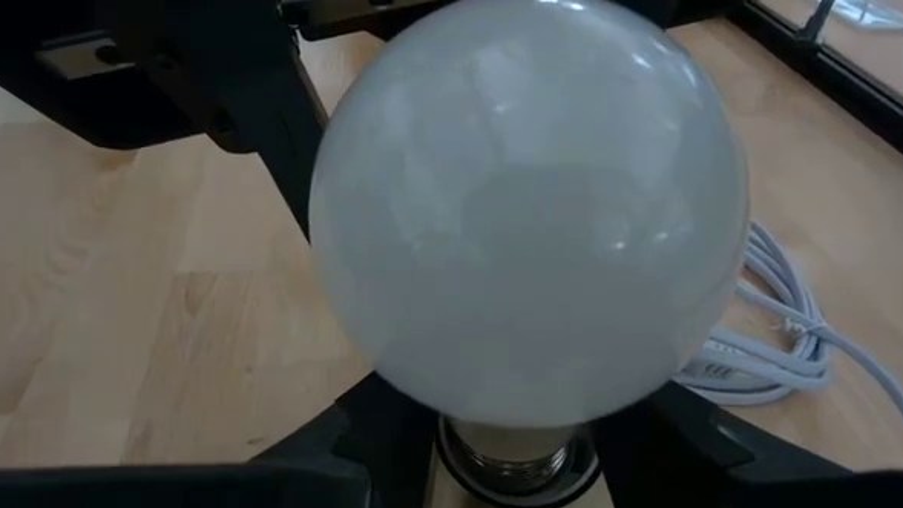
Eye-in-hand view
Estimate depth: the bulb. Round it.
6 centimeters.
